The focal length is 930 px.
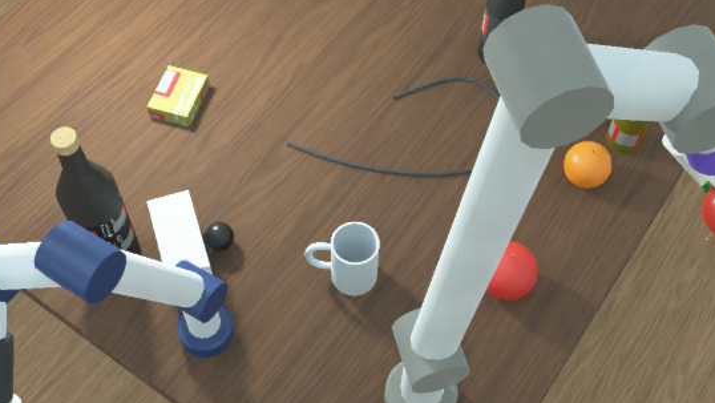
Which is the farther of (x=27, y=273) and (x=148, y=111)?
(x=148, y=111)

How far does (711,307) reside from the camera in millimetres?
2174

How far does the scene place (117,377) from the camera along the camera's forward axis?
206.8 cm

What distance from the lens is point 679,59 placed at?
0.734m

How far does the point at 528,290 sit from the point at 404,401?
0.236 meters

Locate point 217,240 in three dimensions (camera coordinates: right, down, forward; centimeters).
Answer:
(-20.1, 5.5, 134.1)

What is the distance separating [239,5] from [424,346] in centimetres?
80.8

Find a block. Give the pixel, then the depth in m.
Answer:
(178,230), 1.284 m

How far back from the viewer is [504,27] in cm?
68.3

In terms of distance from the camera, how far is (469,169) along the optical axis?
144.6cm

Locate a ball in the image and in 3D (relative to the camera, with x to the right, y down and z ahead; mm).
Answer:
(218, 236), at (-199, 49, 1341)

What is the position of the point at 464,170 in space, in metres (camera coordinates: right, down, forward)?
(0.166, -0.047, 1.445)

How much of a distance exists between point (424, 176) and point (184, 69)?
16.82 inches

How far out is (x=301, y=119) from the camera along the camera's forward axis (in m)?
1.499

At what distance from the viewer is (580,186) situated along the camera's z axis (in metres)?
1.426

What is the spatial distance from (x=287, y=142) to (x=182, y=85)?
196mm

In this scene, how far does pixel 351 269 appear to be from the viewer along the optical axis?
127.0cm

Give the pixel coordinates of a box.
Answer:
[178, 96]
